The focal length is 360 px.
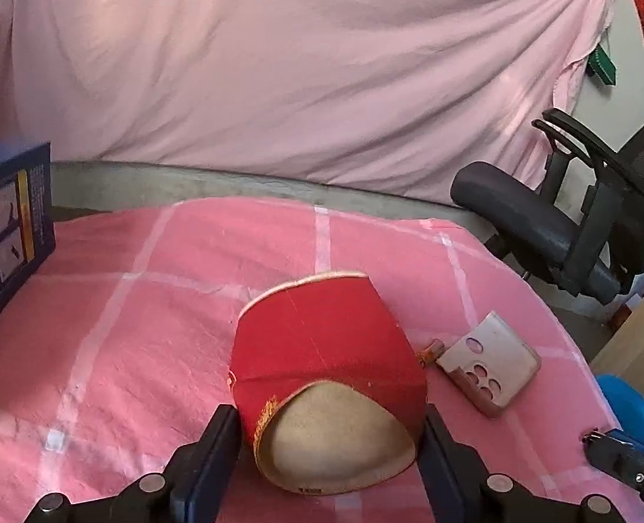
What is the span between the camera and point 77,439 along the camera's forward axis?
9.0 cm

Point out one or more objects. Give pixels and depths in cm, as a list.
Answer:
- crushed red cup (327, 376): 8.9 cm
- pink sheet (292, 57): 88.1 cm

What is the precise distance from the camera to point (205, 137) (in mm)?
973

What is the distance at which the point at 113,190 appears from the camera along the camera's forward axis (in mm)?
1051

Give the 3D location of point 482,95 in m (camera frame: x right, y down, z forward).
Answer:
(0.479, -0.525, 0.949)

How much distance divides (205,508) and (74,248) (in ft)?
0.610

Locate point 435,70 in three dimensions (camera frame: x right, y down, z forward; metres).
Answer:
(0.322, -0.567, 0.915)

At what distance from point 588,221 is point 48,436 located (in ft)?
2.271

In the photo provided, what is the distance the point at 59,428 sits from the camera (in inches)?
3.56

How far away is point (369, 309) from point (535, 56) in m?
1.210

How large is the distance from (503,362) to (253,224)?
0.179 m

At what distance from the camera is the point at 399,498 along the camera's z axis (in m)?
0.108

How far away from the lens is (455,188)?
2.155ft

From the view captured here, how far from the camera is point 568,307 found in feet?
4.853

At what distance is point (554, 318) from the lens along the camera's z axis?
0.262 m

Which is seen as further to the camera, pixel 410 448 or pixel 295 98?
pixel 295 98

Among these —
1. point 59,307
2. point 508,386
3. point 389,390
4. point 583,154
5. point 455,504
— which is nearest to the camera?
point 455,504

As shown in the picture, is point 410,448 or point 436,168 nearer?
point 410,448
